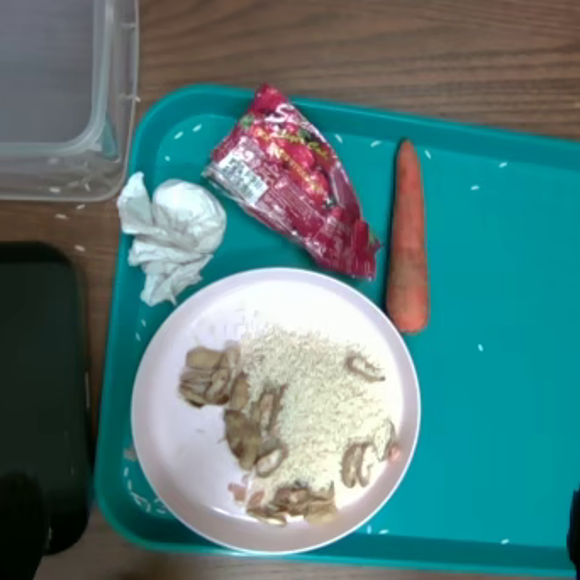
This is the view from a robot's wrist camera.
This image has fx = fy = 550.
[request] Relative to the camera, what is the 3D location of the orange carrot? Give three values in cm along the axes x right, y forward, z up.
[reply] 6.3, 35.6, 2.7
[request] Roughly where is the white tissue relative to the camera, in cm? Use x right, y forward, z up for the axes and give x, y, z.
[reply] -8.1, 33.3, 5.1
